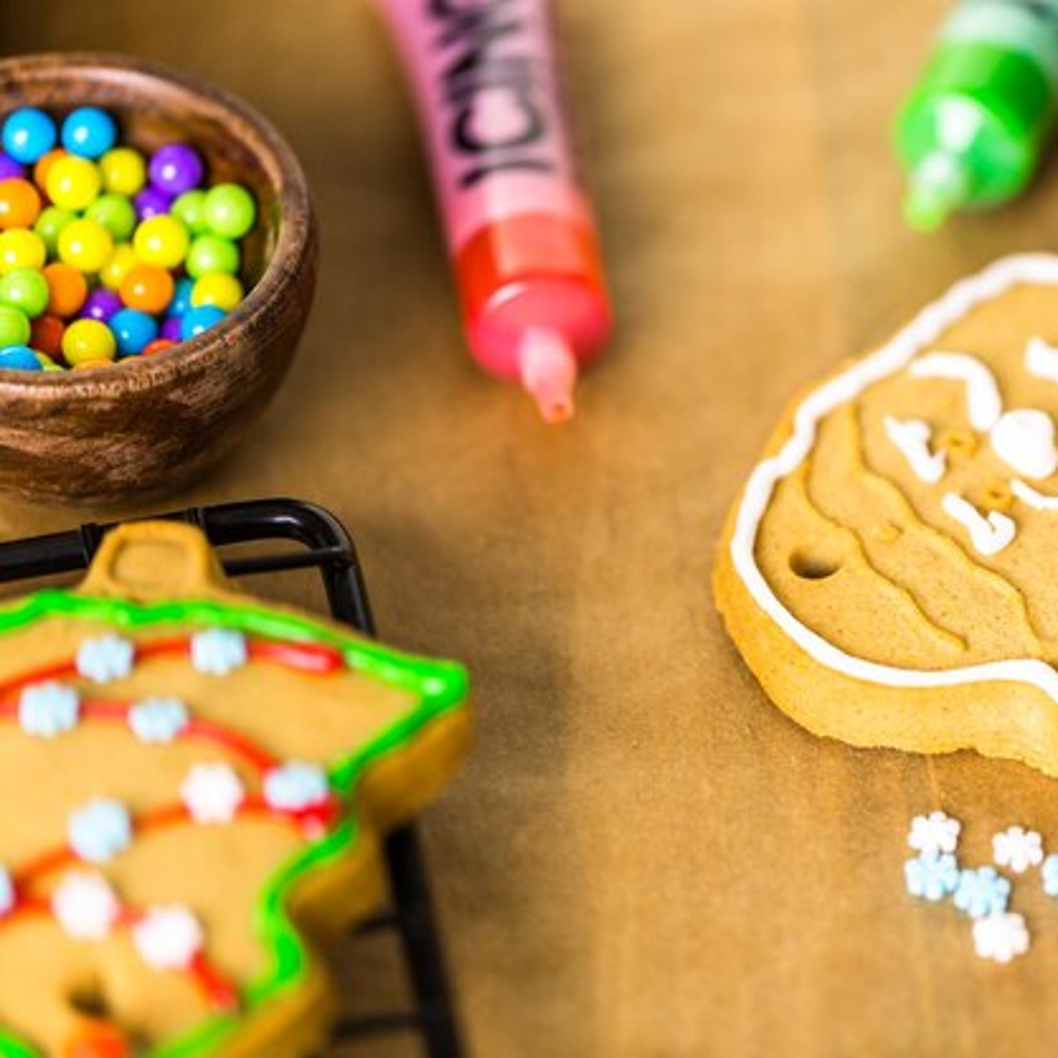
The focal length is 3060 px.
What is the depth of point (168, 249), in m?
0.420
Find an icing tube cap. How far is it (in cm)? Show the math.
Position in the image: (536, 303)
Endpoints: (521, 214), (556, 419)
Size in the image = sqrt((556 - 521)^2 + (419 - 214)^2) = 208 px
Real size ≈ 3.0 cm
Depth = focal length * real size / size in the image = 3060 * 3.0 / 208 = 44.1 cm
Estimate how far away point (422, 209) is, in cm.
47.4
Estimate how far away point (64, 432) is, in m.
0.394
